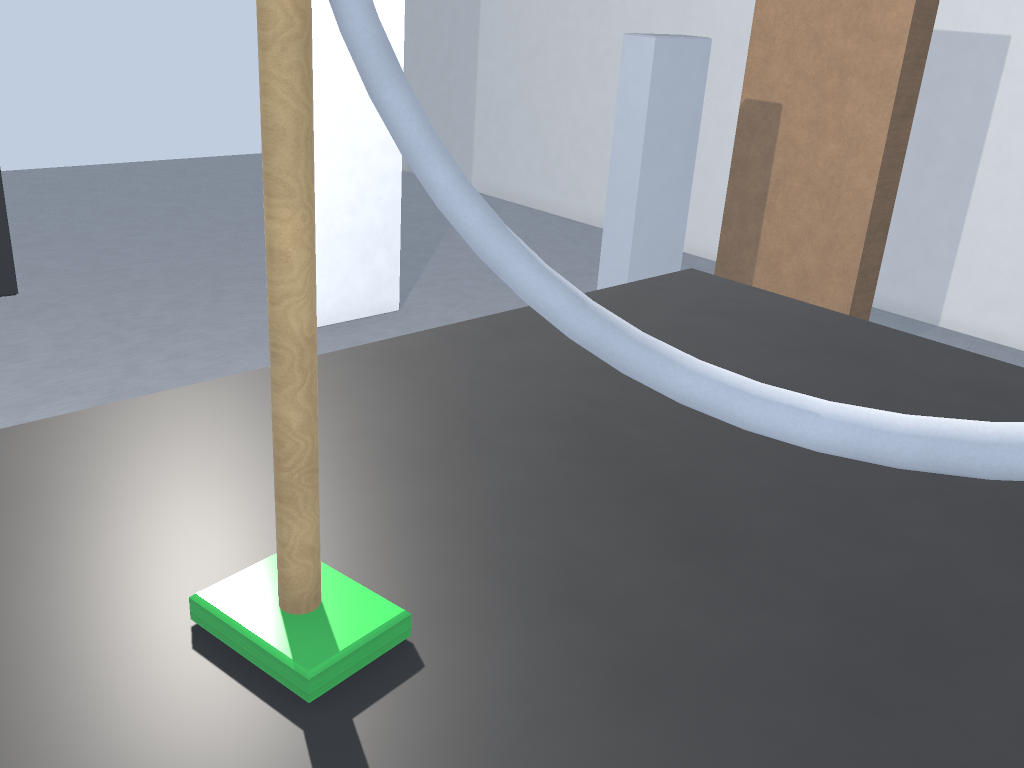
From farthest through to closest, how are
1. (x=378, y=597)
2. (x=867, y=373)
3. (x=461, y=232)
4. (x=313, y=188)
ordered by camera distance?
(x=867, y=373) → (x=378, y=597) → (x=313, y=188) → (x=461, y=232)

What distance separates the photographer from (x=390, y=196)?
271.6 centimetres

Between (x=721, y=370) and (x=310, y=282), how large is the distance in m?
0.161

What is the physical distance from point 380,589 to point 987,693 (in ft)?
0.861

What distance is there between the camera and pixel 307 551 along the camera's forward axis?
1.235ft

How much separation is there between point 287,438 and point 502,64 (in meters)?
4.217

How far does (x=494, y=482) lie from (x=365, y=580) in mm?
116

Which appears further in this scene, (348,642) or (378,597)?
(378,597)

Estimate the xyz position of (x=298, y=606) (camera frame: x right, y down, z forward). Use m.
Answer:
(-0.087, 0.091, 0.385)

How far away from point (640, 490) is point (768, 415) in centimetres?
30.8

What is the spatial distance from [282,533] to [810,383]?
18.07 inches

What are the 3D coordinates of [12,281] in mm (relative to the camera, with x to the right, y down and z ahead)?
(-188, -39, 355)

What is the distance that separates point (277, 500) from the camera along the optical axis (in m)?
0.369

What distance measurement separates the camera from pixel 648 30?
367.6 centimetres

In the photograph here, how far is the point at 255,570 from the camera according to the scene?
1.354ft

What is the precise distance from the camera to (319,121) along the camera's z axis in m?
2.480

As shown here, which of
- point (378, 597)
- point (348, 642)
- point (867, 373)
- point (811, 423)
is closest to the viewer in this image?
point (811, 423)

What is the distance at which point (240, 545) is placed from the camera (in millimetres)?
457

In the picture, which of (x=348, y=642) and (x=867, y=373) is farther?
(x=867, y=373)

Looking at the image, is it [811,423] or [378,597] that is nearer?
[811,423]

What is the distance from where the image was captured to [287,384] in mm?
347

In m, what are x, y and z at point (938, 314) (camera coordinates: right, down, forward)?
(1.391, -0.227, 3.081)

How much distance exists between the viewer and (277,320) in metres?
0.338
